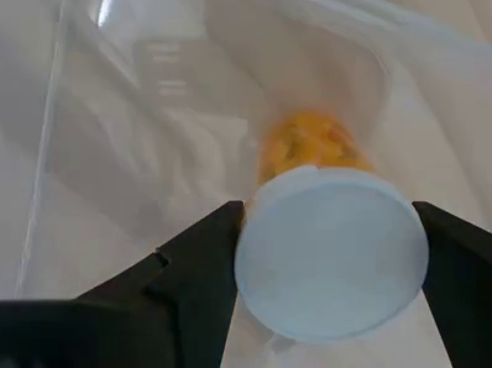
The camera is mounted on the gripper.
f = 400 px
How wide does the white cap measure (inches)? Return JSON. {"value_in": 1.7}
